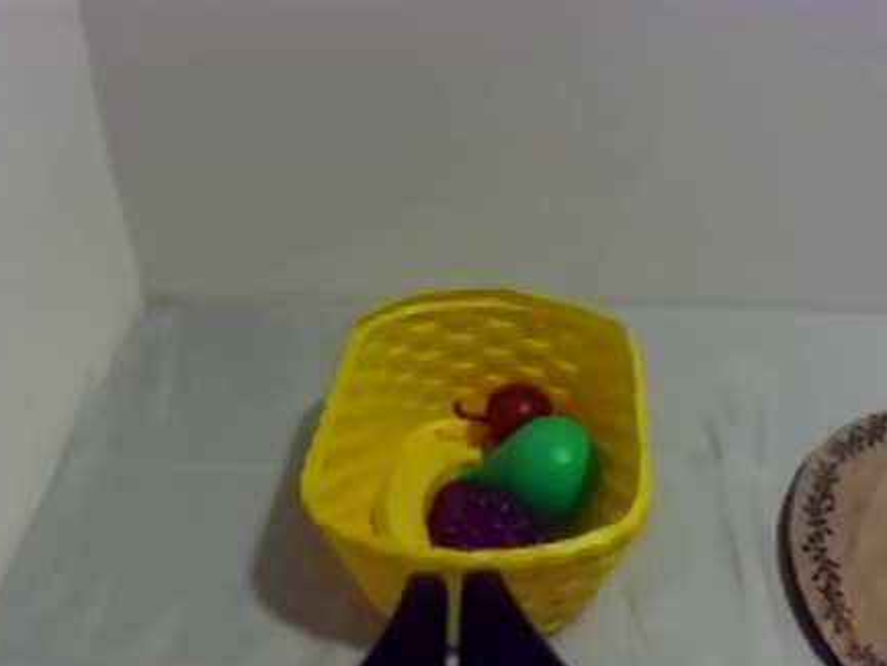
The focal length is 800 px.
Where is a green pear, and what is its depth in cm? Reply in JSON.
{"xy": [545, 466], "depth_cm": 48.8}
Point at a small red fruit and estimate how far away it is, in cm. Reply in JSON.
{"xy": [519, 406], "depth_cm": 56.1}
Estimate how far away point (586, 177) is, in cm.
66.3
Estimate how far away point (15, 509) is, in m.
0.522
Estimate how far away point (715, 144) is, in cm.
63.4
